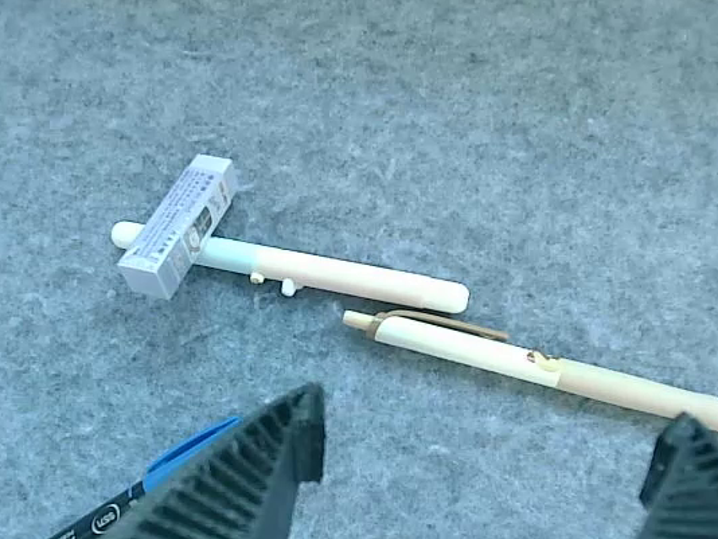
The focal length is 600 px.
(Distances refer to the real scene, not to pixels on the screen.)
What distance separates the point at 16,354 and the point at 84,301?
1.24 inches

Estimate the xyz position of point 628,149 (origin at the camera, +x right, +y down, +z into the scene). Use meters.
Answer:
(0.102, -0.045, 0.232)

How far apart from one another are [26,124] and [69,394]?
122mm

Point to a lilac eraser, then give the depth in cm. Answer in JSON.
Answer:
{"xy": [178, 225], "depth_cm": 21.1}

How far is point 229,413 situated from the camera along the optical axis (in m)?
0.22

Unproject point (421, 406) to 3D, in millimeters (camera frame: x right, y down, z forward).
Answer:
(22, 48, 210)

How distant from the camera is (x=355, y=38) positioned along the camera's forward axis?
0.26 m

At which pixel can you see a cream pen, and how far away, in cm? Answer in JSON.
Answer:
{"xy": [351, 274], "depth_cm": 21.8}

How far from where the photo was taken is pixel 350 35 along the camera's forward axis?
0.26 m

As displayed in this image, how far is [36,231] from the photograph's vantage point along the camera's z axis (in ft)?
0.82

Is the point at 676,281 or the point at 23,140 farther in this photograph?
the point at 23,140

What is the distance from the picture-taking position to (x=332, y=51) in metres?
0.26

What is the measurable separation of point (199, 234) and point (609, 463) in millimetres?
161

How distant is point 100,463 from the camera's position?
8.53 inches

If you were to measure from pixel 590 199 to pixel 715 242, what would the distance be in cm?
4.5

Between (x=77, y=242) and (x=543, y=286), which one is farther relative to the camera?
(x=77, y=242)

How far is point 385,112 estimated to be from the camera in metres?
0.25

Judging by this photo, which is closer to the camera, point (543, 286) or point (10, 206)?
point (543, 286)

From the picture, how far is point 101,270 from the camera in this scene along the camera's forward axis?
240mm
